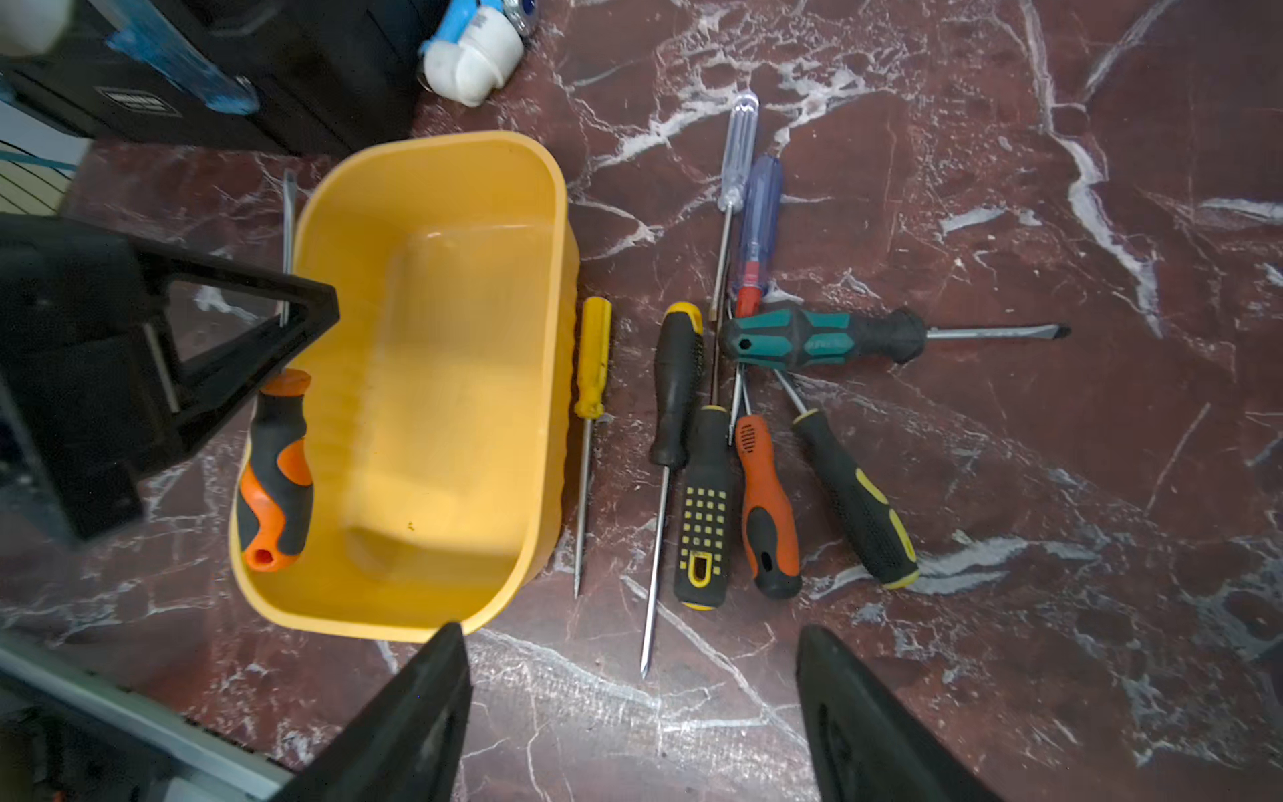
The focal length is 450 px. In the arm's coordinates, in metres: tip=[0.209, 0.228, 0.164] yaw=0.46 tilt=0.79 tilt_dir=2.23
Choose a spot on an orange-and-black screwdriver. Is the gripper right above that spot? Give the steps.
Orange-and-black screwdriver: at (274, 472)
Spot straight below the gripper: (685, 593)
Gap right in the image ≈ -0.158 m
Gap up in the image ≈ 0.045 m
Image right, in the arm's axes = (cos(yaw), sin(yaw)) = (cos(0.46), sin(0.46)) = (0.896, 0.444)
Image up, in the arm's axes = (-sin(yaw), cos(yaw)) = (-0.444, 0.896)
Move = gap right × image right + gap up × image up = -0.158 × (0.896, 0.444) + 0.045 × (-0.444, 0.896) = (-0.162, -0.030) m
Target = tip + move = (0.209, 0.228) + (-0.162, -0.030) = (0.047, 0.198) m
Length of the move = √((-0.162)² + (-0.030)²) = 0.165 m
Lined up (within 0.02 m)? 0.165 ≥ 0.02, so no
